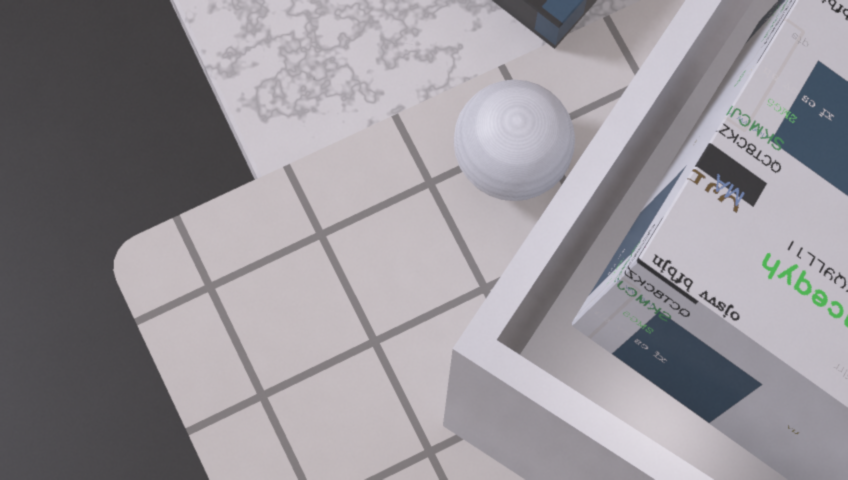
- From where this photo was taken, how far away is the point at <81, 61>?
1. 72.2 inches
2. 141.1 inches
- 1.
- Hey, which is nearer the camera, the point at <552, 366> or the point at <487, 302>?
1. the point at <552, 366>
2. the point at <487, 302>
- 2.
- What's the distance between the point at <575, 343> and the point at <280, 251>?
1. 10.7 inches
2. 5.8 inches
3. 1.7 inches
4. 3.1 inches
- 2.
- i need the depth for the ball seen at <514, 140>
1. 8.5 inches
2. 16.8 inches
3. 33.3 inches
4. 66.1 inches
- 3.
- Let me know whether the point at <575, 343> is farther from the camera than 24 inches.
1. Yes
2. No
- 1.
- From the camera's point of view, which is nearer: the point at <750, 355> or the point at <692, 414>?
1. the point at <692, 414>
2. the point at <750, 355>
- 2.
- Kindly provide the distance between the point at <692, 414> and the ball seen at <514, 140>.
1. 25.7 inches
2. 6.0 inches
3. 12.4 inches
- 2.
